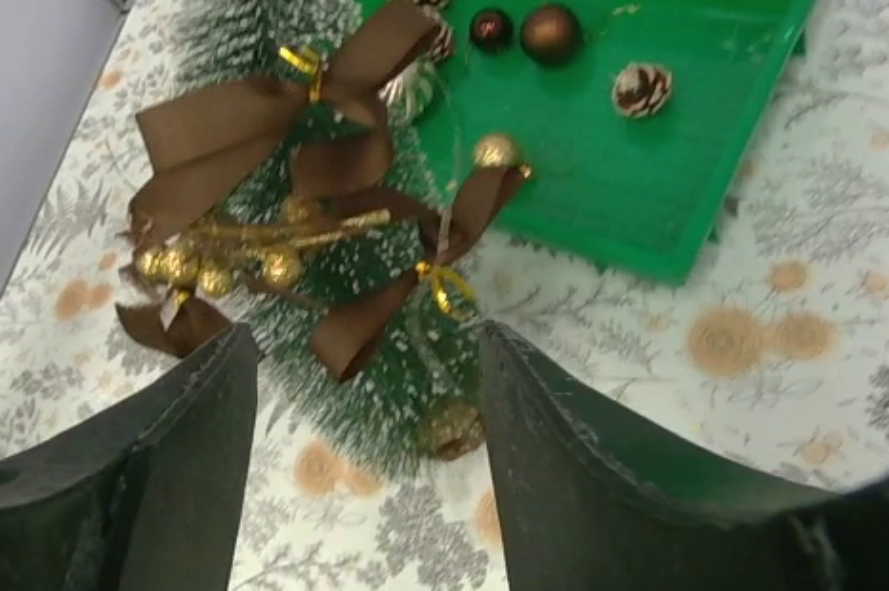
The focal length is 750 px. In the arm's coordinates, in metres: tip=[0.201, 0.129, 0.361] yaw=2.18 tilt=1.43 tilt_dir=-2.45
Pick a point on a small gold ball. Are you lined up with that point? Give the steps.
Small gold ball: at (498, 149)
Spot straight below the gripper: (682, 564)
Error right in the picture ≈ -0.063 m
Error up in the picture ≈ 0.285 m
Picture right, in the arm's axes = (cos(yaw), sin(yaw)) = (cos(2.18), sin(2.18)) = (-0.572, 0.820)
Picture up, in the arm's axes = (-sin(yaw), cos(yaw)) = (-0.820, -0.572)
Move = error right × picture right + error up × picture up = -0.063 × (-0.572, 0.820) + 0.285 × (-0.820, -0.572) = (-0.198, -0.215) m
New position = tip + move = (0.201, 0.129) + (-0.198, -0.215) = (0.003, -0.086) m
Length of the move = √((-0.198)² + (-0.215)²) = 0.292 m
Lined up (within 0.02 m)? 0.292 ≥ 0.02, so no
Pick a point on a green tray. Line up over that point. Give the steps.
Green tray: at (624, 193)
Spot straight below the gripper: (682, 564)
Error right in the picture ≈ 0.013 m, after correcting for the viewing angle (in raw pixels, the point is left of the landing spot)
Error up in the picture ≈ 0.242 m
Picture right, in the arm's axes = (cos(yaw), sin(yaw)) = (cos(2.18), sin(2.18)) = (-0.572, 0.820)
Picture up, in the arm's axes = (-sin(yaw), cos(yaw)) = (-0.820, -0.572)
Move = error right × picture right + error up × picture up = 0.013 × (-0.572, 0.820) + 0.242 × (-0.820, -0.572) = (-0.206, -0.128) m
New position = tip + move = (0.201, 0.129) + (-0.206, -0.128) = (-0.005, 0.001) m
Length of the move = √((-0.206)² + (-0.128)²) = 0.243 m
Lined up to begin with (within 0.02 m)? 0.243 ≥ 0.02, so no
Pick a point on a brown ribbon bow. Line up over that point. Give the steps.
Brown ribbon bow: at (214, 134)
Spot straight below the gripper: (682, 564)
Error right in the picture ≈ -0.057 m
Error up in the picture ≈ 0.085 m
Picture right, in the arm's axes = (cos(yaw), sin(yaw)) = (cos(2.18), sin(2.18)) = (-0.572, 0.820)
Picture up, in the arm's axes = (-sin(yaw), cos(yaw)) = (-0.820, -0.572)
Move = error right × picture right + error up × picture up = -0.057 × (-0.572, 0.820) + 0.085 × (-0.820, -0.572) = (-0.037, -0.095) m
New position = tip + move = (0.201, 0.129) + (-0.037, -0.095) = (0.164, 0.034) m
Length of the move = √((-0.037)² + (-0.095)²) = 0.102 m
Lined up to begin with (within 0.02 m)? 0.102 ≥ 0.02, so no
